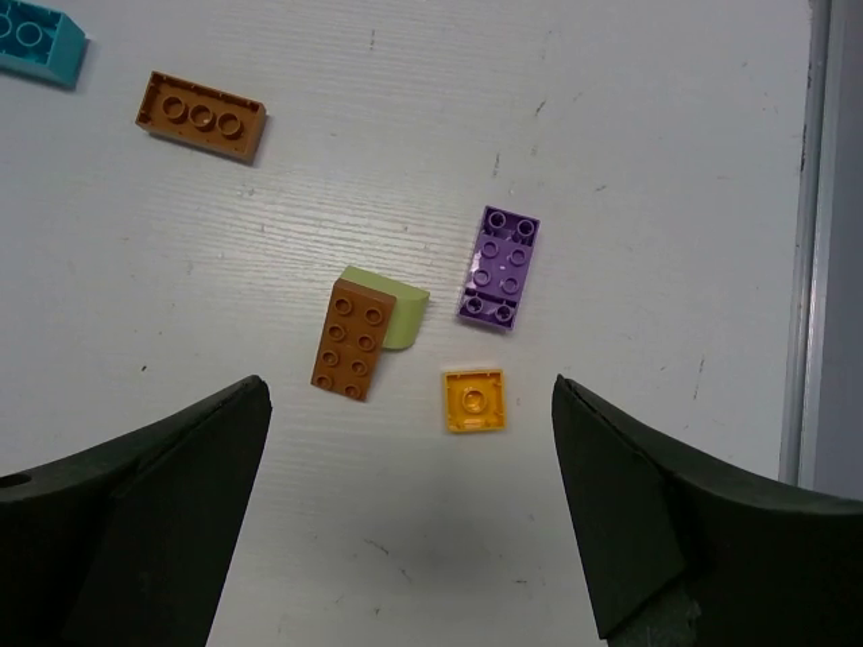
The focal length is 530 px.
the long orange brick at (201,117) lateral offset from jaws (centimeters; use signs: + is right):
-13
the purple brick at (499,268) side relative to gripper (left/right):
right
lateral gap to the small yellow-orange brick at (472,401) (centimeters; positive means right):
+3
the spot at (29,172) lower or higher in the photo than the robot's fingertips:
higher
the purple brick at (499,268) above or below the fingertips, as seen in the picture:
above
